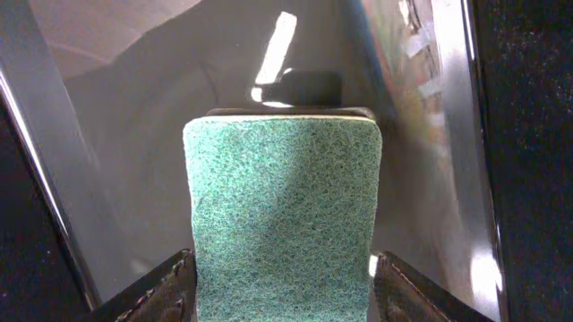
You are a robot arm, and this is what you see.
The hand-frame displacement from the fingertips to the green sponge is 0 mm to the left, 22 mm up and 3 mm back.
